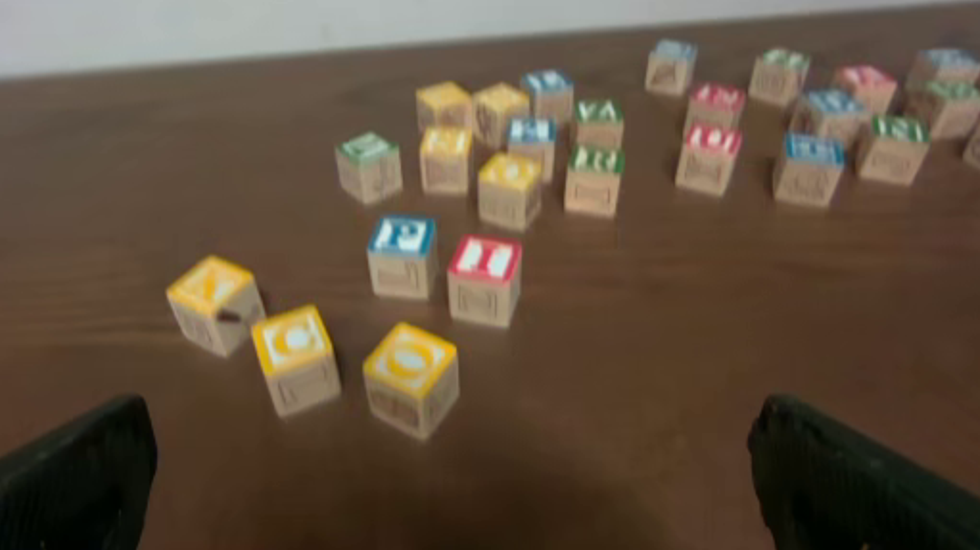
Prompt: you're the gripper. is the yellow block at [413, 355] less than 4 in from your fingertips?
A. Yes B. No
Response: B

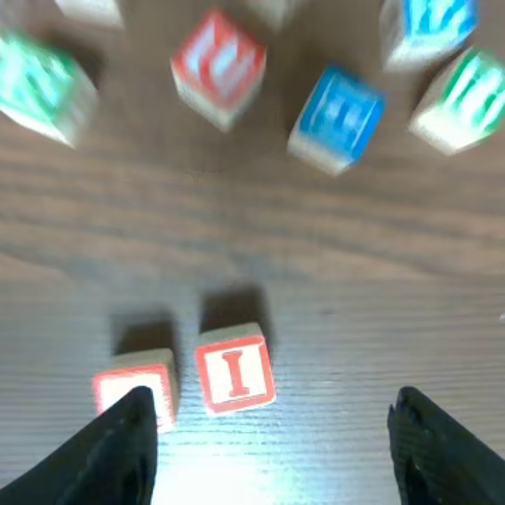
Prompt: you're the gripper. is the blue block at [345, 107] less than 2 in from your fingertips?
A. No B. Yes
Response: A

